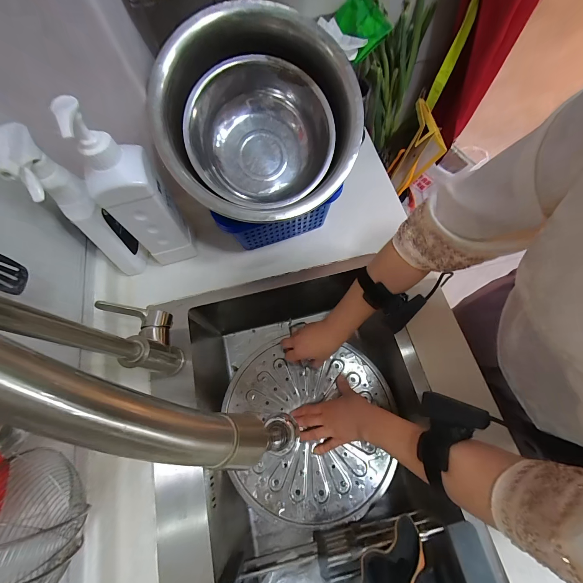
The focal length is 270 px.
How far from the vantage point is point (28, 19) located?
0.269m

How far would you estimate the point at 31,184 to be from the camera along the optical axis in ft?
1.055

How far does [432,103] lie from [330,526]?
0.884 meters

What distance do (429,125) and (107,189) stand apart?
0.589 meters

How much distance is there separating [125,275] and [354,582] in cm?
63.8

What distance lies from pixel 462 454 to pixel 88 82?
60.7 cm

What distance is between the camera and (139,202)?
384 mm

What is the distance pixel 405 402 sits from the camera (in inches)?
20.84

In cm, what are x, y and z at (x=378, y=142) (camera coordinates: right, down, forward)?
(23.9, -40.9, 74.4)

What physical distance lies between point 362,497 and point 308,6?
82.7cm

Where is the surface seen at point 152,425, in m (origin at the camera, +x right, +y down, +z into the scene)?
(-0.056, 0.054, 0.110)

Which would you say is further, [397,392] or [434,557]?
[397,392]

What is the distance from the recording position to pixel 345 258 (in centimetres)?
53.3

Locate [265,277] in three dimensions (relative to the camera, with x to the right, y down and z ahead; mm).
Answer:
(-51, -27, 523)

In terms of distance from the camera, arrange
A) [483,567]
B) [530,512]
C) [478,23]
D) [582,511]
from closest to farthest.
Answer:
[582,511] → [530,512] → [483,567] → [478,23]

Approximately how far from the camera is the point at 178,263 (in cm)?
52.9

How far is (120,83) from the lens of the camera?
33.9cm

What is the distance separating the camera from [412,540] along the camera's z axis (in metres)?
0.378

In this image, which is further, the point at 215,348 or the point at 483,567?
the point at 215,348

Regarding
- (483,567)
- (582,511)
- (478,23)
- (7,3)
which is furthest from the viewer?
(478,23)

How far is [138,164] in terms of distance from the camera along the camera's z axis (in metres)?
0.366

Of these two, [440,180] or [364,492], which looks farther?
[440,180]

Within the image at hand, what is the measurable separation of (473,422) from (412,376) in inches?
4.91
